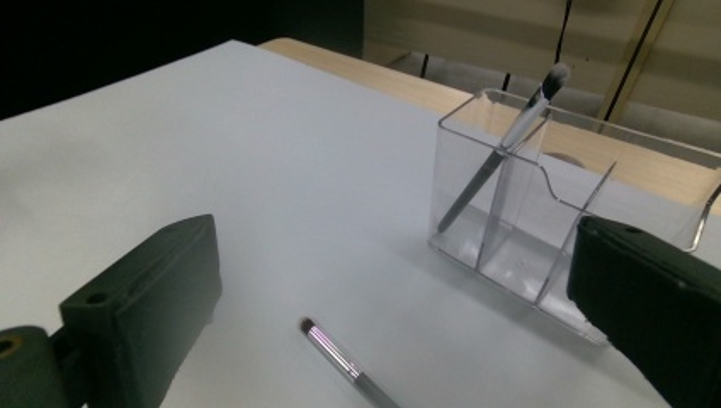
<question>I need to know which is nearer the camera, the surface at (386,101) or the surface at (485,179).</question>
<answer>the surface at (485,179)</answer>
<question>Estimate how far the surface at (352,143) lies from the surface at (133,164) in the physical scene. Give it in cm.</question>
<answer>22.3 centimetres</answer>
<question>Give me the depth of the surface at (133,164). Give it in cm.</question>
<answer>37.1 centimetres</answer>
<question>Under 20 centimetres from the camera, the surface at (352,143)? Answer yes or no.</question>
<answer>no</answer>
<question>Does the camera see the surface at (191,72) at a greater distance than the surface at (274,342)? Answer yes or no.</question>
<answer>yes</answer>
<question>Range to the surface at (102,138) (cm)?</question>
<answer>41.2 centimetres</answer>
